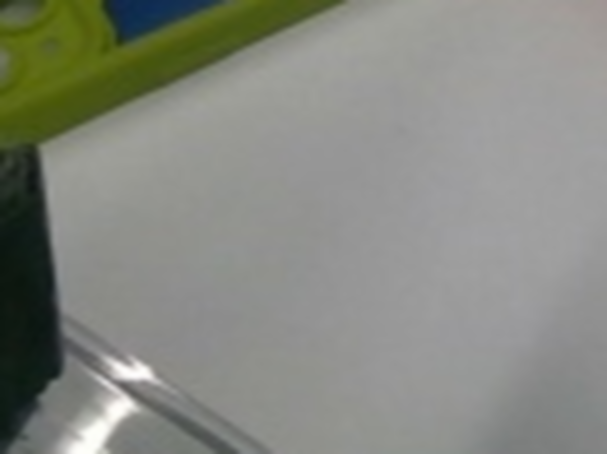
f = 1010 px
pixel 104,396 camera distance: 7.4 inches.
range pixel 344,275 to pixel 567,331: 1.8 inches.
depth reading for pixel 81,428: 7.3 inches.
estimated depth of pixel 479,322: 7.6 inches.
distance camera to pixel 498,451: 7.1 inches.
